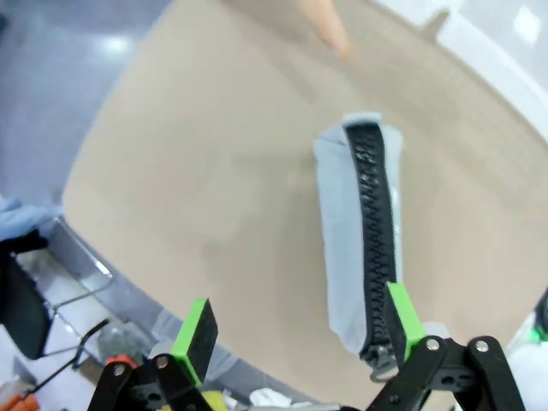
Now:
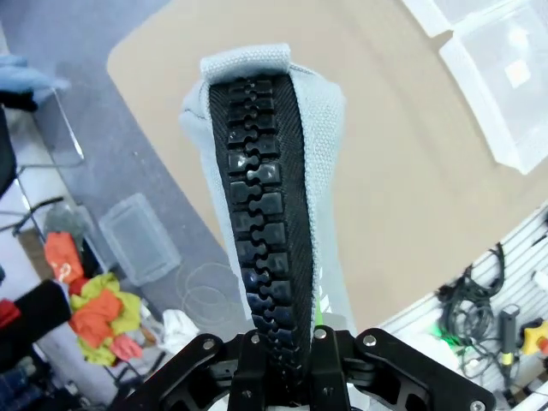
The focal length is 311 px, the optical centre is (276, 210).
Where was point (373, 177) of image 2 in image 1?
[424, 232]
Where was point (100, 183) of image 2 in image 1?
[138, 295]
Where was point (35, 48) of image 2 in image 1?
[23, 185]
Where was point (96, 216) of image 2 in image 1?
[146, 327]
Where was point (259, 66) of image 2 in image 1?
moved
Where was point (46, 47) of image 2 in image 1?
[33, 181]
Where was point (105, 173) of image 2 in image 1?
hidden
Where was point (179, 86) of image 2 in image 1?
[148, 216]
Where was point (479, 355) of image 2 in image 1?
out of view
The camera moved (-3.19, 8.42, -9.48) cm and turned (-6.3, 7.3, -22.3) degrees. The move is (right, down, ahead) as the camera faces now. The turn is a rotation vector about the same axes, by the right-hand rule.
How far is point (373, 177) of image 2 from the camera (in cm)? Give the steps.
In image 1: (424, 232)
Lens distortion: too large to triangulate
Estimated depth ≈ 41.3 cm
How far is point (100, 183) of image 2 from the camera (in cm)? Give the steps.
In image 1: (138, 295)
Lens distortion: too large to triangulate
Estimated depth ≈ 136.9 cm
